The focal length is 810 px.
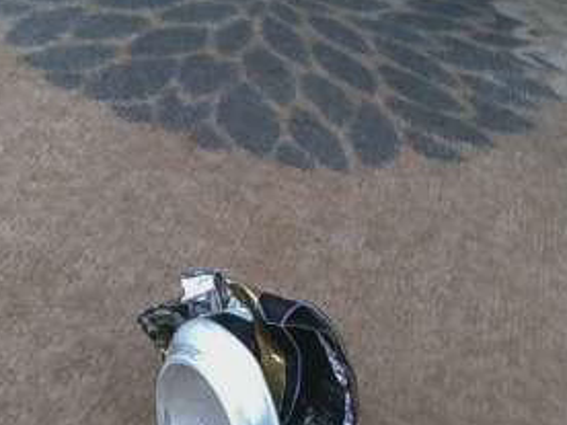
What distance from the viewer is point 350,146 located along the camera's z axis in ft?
1.387

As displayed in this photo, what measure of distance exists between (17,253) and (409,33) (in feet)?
1.070

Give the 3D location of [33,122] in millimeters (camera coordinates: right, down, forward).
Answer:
(-118, -43, 376)

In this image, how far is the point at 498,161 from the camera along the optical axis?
1.464ft

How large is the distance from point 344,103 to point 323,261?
0.439ft

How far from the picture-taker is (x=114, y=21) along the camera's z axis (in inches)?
18.32

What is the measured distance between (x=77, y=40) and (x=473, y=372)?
0.898 feet

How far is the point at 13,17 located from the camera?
0.443 metres

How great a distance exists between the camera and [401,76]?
494 mm

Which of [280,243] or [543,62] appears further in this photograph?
[543,62]

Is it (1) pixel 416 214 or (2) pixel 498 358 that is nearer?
(2) pixel 498 358

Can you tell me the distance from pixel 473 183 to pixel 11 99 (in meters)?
0.236

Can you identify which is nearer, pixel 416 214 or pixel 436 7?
pixel 416 214

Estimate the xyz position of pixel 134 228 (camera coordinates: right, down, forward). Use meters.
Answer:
(-0.063, 0.007, 0.337)

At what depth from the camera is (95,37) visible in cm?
44.7

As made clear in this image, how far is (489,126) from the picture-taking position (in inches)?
18.58

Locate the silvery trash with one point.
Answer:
[227,393]

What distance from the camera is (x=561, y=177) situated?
0.447m
